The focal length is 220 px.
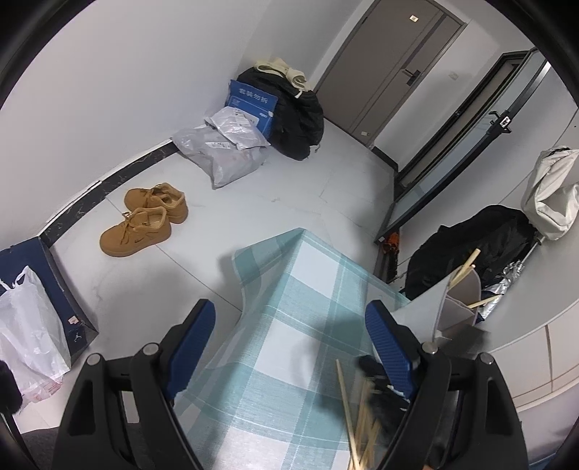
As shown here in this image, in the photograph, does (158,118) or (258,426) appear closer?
(258,426)

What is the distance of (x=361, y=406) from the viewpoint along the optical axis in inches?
9.64

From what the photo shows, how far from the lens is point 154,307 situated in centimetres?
56.4

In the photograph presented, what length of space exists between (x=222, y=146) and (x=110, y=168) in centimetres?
50.6

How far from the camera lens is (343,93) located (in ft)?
6.278

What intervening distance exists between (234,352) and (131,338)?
47.4 centimetres

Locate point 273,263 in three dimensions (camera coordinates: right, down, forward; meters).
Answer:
(-0.032, 0.032, 0.433)

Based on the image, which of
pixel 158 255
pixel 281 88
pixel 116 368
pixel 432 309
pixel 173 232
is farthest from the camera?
pixel 281 88

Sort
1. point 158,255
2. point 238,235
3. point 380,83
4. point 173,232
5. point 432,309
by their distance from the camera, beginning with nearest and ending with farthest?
point 432,309 < point 158,255 < point 173,232 < point 238,235 < point 380,83

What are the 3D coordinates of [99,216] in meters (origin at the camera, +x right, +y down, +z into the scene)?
(-0.699, -0.111, 0.595)

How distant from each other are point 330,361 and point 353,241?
935 mm

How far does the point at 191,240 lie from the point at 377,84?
226.5cm

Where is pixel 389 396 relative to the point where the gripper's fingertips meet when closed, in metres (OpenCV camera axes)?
(0.102, 0.117, 0.041)

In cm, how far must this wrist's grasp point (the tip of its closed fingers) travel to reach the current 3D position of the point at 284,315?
15.9

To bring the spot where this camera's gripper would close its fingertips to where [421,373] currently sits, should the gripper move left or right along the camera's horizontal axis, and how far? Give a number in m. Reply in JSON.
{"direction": "right", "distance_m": 0.044}

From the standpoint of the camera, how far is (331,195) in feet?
4.233

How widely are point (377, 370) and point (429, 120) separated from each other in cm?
244.8

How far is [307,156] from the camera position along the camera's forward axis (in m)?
1.320

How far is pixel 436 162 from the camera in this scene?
117.1cm

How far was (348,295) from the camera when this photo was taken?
1.153 feet

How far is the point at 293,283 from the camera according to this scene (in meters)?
0.314

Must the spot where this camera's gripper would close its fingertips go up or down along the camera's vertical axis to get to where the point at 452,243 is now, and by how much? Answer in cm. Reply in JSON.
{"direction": "up", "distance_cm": 4.5}

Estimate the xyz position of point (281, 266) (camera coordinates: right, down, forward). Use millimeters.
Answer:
(-12, 31, 344)

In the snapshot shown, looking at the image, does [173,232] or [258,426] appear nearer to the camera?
[258,426]

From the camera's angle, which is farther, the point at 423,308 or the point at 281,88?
the point at 281,88

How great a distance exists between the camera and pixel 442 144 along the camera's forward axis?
143.4cm

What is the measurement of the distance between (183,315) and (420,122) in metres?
2.524
